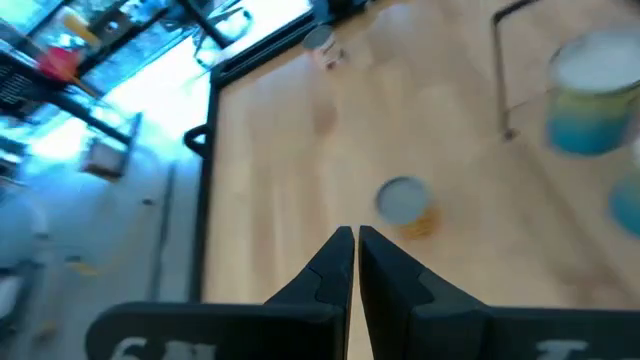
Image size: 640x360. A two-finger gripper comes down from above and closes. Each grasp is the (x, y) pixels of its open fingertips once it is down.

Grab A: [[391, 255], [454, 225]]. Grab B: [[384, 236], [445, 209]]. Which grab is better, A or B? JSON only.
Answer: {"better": "B", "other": "slips"}

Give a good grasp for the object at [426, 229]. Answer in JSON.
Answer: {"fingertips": [[380, 228], [437, 191]]}

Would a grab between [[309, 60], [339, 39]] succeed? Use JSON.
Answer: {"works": true}

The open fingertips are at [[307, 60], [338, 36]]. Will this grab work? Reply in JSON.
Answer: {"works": true}

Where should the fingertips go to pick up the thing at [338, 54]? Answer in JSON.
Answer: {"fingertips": [[307, 61], [341, 37]]}

